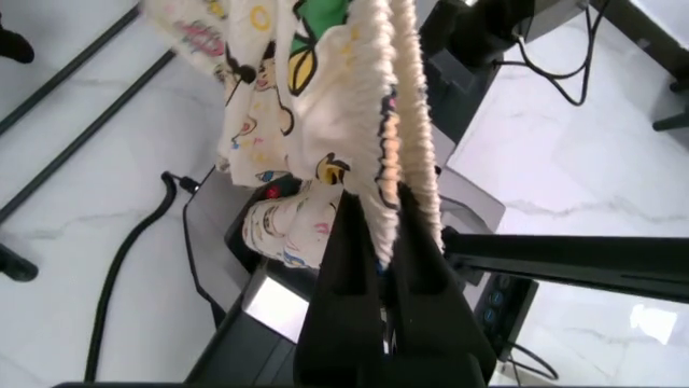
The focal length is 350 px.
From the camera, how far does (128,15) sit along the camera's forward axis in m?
0.914

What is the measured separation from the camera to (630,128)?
1450mm

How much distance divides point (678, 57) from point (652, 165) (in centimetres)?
46.2

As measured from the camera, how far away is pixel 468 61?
564 mm

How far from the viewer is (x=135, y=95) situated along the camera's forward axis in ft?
2.906

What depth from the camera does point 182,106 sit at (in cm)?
91.1

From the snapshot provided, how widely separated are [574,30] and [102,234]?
1803 millimetres

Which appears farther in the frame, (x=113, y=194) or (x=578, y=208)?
(x=578, y=208)

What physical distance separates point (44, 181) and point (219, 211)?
1.593ft

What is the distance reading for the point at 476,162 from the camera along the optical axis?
3.826 feet

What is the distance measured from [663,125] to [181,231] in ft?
6.204

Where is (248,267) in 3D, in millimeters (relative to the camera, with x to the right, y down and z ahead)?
(-174, 136, 652)

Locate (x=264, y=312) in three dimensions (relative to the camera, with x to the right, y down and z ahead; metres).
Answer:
(-0.087, 0.133, 0.394)

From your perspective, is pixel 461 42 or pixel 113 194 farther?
pixel 113 194

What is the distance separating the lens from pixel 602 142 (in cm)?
138.0

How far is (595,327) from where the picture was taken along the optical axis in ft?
3.975

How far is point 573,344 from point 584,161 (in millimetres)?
678

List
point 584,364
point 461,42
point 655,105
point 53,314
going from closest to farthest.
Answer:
point 461,42, point 53,314, point 584,364, point 655,105

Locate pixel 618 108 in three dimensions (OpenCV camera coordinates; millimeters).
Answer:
(1162, -364, 1437)

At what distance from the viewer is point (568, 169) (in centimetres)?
130.1

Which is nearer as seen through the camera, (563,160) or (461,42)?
(461,42)

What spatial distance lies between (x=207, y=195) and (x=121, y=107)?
1.435 feet

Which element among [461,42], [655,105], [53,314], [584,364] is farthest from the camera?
[655,105]
